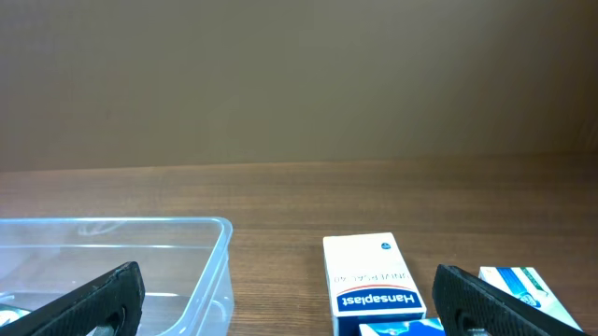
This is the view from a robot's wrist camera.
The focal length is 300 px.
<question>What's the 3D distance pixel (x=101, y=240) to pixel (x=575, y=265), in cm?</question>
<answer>51.5</answer>
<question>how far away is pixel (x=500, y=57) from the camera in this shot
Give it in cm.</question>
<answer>52.9</answer>
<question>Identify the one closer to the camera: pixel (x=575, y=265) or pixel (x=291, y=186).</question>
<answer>pixel (x=575, y=265)</answer>
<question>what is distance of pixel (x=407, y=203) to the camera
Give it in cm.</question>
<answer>47.4</answer>
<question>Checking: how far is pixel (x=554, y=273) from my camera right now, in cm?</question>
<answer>33.0</answer>
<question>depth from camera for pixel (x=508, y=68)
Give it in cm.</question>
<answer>53.7</answer>
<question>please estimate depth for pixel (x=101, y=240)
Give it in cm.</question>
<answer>30.7</answer>
